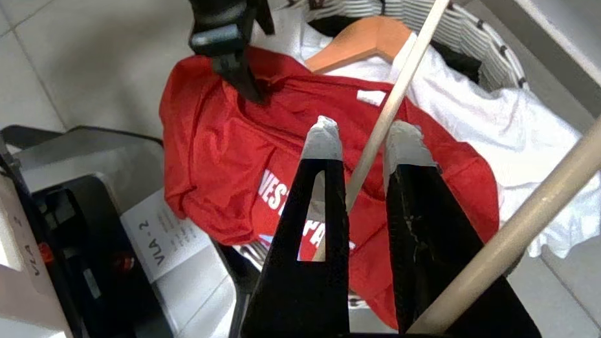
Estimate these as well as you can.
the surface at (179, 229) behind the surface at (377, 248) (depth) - 8 inches
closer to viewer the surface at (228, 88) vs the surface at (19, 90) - the surface at (228, 88)
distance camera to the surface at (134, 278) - 22 inches
